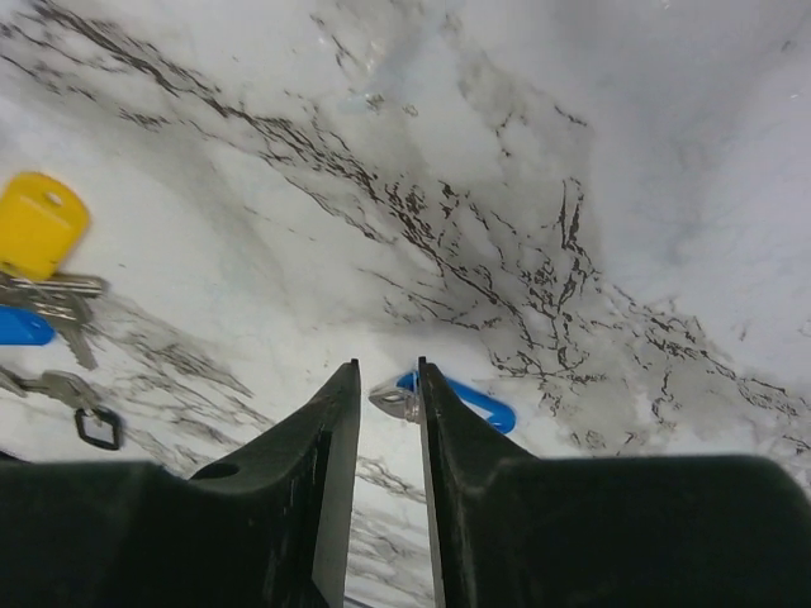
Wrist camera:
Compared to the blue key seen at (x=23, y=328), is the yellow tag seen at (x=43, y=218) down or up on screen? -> up
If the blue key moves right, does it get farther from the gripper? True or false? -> False.
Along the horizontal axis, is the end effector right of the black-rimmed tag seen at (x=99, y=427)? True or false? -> True.
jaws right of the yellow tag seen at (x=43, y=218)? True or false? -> True.
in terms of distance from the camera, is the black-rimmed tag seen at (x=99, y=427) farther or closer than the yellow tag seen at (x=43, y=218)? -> farther
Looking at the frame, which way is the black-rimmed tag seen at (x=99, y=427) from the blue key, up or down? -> down
